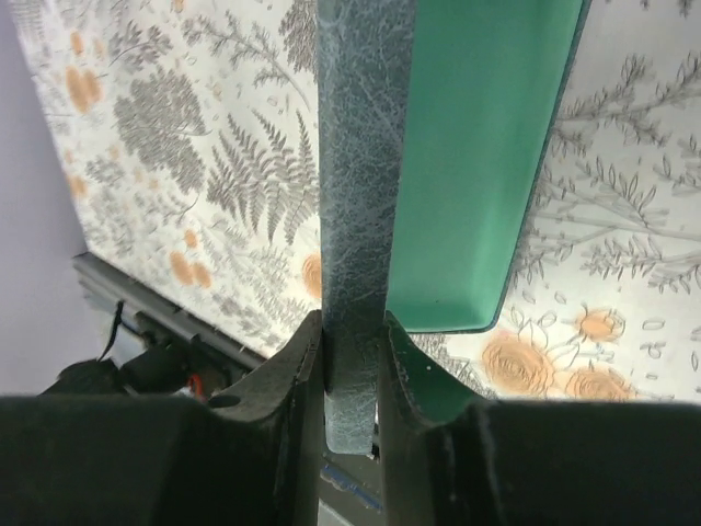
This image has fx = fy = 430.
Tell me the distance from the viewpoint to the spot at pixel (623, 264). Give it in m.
About 0.188 meters.
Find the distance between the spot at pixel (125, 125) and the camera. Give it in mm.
About 418 millimeters.
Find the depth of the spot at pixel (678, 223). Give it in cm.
About 16.9 centimeters.
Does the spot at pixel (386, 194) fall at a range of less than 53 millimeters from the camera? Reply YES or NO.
NO.
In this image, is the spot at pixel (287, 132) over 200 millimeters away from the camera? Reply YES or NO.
YES.
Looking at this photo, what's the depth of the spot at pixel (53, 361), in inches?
About 28.5 inches.
